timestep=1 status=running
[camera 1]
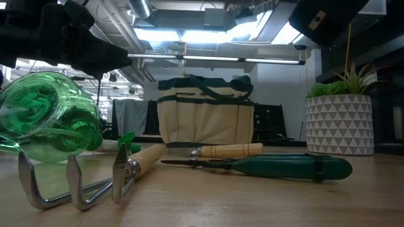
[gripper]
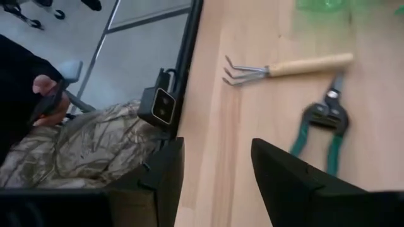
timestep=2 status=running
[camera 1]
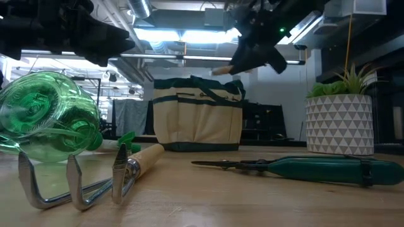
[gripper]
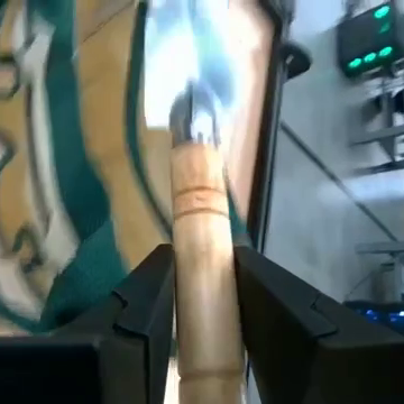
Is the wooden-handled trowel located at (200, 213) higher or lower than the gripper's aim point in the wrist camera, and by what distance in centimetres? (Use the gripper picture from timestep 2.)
1.8 cm up in the wrist view.
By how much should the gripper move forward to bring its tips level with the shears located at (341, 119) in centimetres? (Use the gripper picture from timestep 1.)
Close to 10.8 cm.
